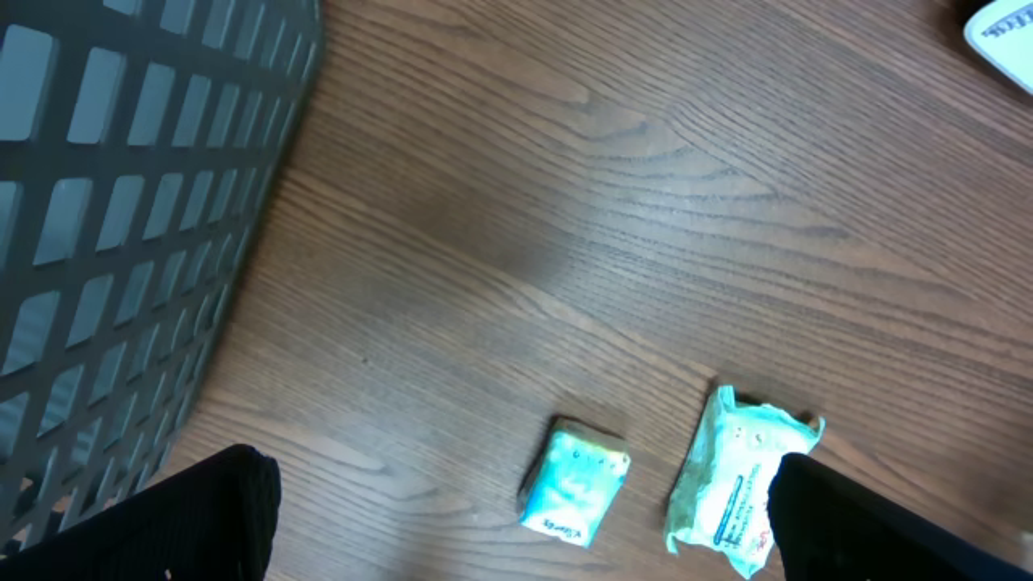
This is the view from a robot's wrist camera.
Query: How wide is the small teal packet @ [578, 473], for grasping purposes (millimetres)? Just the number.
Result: 55
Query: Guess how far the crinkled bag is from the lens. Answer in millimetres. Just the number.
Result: 335
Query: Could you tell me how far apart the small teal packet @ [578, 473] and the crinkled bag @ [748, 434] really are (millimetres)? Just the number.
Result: 112
